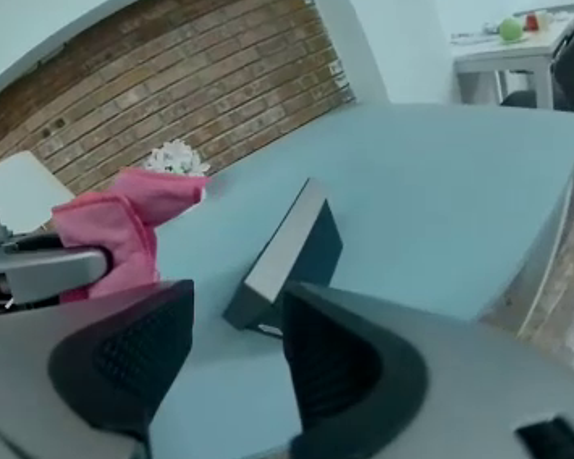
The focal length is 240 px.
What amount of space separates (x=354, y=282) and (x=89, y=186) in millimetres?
892

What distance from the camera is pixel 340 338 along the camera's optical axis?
7.7 centimetres

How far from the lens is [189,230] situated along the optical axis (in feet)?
1.80

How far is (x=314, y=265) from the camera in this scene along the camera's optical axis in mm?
256

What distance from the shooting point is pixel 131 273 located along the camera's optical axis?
15.6cm

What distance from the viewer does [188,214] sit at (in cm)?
62.9

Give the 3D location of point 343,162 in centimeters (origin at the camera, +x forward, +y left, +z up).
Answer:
(51.8, -12.6, 14.1)

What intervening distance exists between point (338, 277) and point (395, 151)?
0.31 meters

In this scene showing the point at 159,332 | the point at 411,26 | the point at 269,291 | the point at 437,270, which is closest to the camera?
the point at 159,332

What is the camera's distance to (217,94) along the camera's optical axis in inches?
28.04

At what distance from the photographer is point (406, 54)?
692 mm

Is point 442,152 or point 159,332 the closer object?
point 159,332

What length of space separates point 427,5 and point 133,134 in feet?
3.98

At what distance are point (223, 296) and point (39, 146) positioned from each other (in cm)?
87.3

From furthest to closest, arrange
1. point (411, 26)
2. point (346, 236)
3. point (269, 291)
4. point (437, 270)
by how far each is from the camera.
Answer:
point (411, 26)
point (346, 236)
point (437, 270)
point (269, 291)

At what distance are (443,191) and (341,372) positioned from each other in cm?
33.1

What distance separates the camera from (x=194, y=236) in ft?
1.70

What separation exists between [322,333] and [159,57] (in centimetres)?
87.5

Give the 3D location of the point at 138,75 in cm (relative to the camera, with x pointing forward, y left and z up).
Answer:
(58.7, 48.3, 48.4)

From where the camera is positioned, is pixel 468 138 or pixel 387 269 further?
pixel 468 138

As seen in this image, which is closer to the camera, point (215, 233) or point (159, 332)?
point (159, 332)

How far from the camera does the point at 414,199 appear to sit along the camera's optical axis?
34.1 centimetres

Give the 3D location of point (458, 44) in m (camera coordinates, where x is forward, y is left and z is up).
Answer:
(0.904, -0.930, 0.848)
